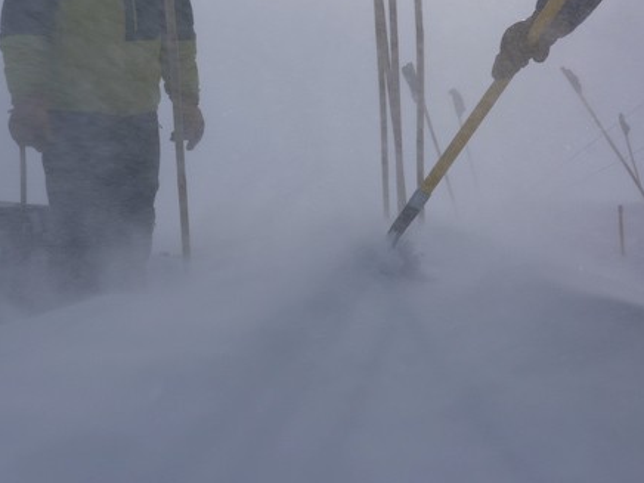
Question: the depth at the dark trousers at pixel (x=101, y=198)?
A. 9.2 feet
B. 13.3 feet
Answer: A

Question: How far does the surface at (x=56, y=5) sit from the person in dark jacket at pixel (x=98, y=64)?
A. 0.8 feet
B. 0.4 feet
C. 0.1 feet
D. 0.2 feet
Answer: A

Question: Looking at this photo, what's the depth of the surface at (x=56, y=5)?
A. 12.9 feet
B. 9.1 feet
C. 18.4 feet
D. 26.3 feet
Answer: B

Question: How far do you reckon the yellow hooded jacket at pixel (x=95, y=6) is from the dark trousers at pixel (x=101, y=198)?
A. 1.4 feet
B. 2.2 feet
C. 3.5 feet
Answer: B

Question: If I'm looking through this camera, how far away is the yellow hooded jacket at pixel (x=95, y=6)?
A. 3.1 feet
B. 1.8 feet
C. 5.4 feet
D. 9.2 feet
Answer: D

